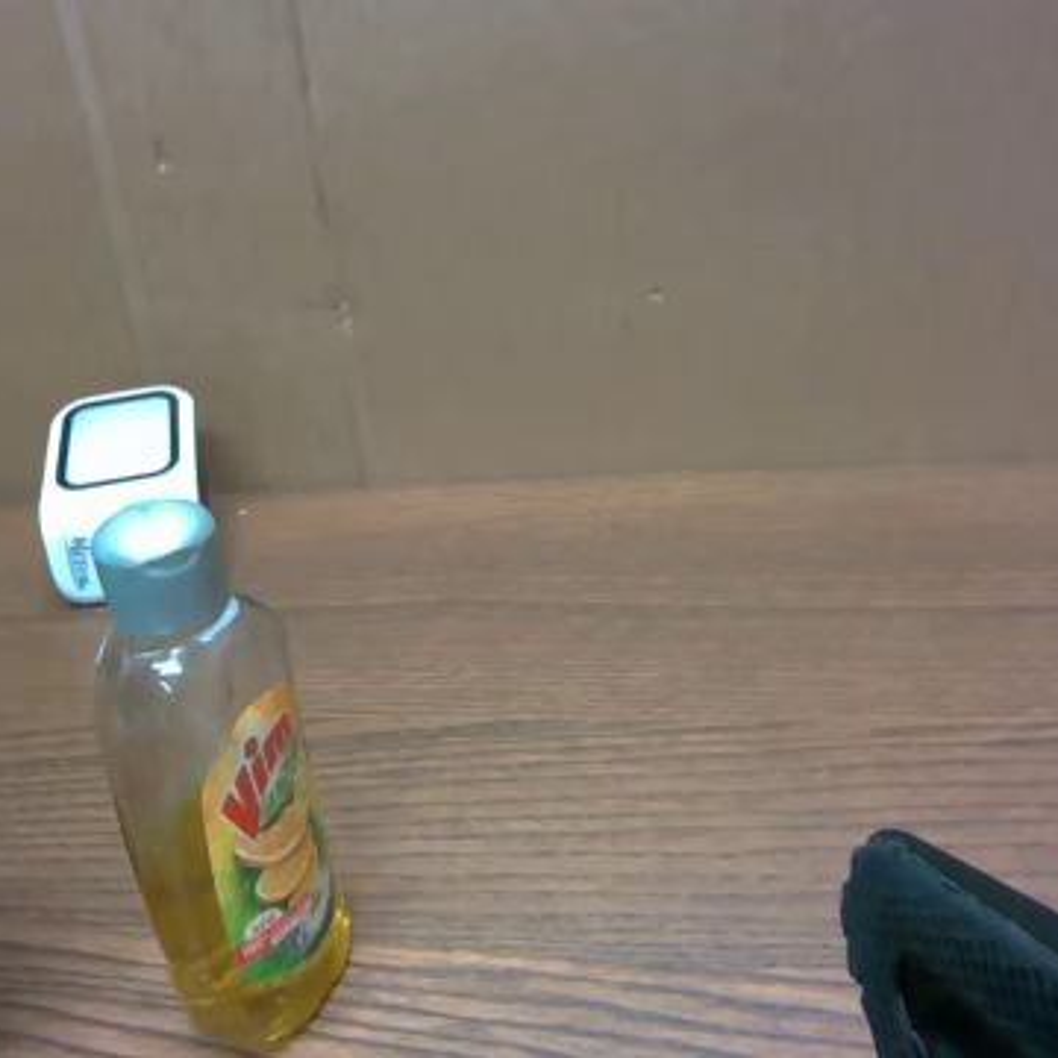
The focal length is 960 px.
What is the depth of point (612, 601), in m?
0.482
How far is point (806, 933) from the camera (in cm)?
29.4
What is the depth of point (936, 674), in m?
0.396
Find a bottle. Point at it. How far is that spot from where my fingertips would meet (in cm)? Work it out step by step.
Where the fingertips would meet: at (389, 874), depth ≈ 9.5 cm
Bottle: at (195, 703), depth ≈ 24.0 cm
Forward = object depth - fingertip depth = 24.0 - 9.5 = 14.5 cm
Right of the fingertips ≈ -4.9 cm
Down from the fingertips ≈ 1.0 cm
Distance = √(forward² + right² + down²) = √(14.5² + (-4.9)² + 1.0²) = 15.3 cm
